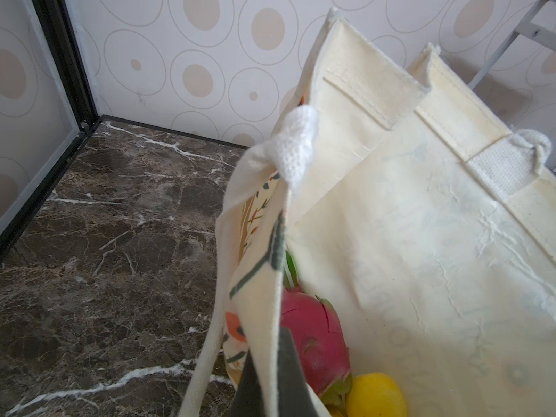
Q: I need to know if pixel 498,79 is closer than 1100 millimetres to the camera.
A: Yes
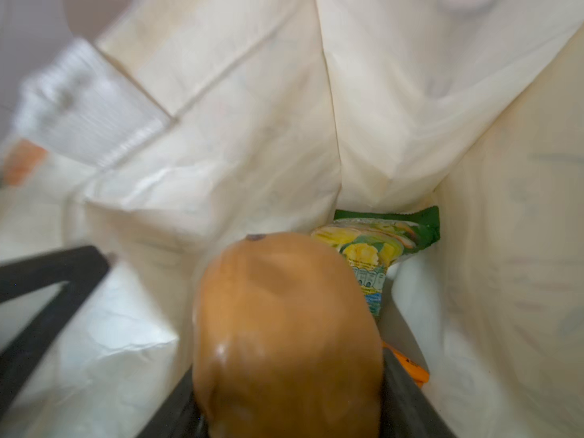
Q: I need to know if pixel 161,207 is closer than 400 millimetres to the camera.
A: Yes
